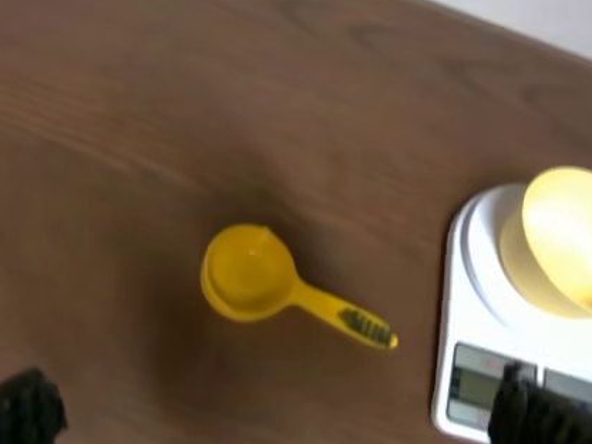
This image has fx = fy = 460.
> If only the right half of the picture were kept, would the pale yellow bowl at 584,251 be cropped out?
no
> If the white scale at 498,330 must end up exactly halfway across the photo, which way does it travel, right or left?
left
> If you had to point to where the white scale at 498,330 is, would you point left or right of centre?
right
